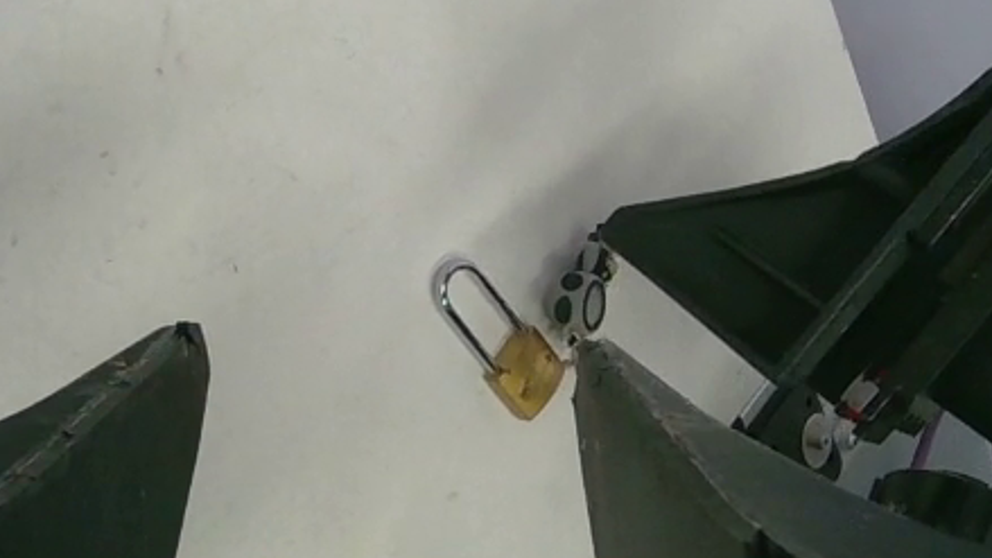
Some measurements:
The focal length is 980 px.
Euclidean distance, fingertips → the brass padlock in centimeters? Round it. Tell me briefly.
About 26 centimeters.
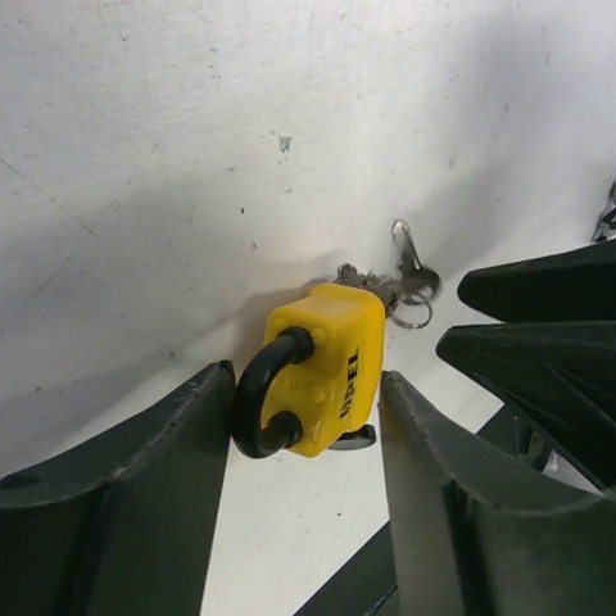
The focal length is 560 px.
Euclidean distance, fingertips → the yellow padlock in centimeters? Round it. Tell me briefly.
About 1 centimeter.
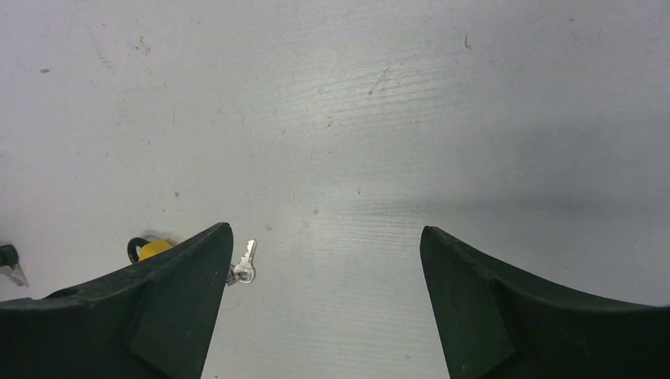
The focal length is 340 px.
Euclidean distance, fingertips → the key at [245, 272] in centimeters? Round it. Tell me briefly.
About 17 centimeters.
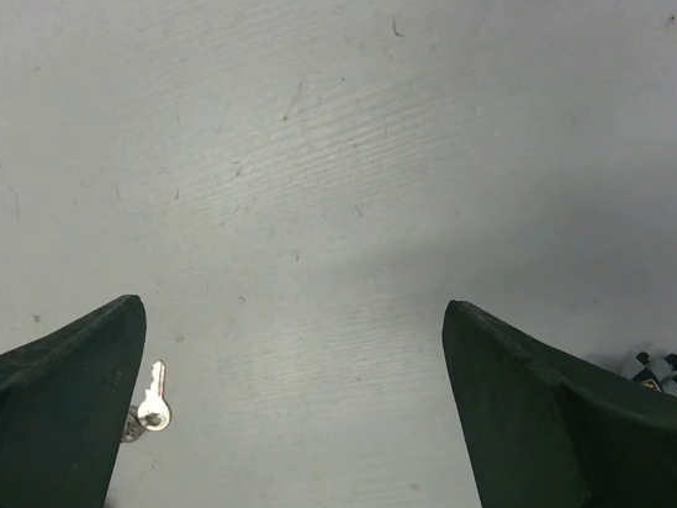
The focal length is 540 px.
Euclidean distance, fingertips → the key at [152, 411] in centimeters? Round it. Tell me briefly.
About 19 centimeters.
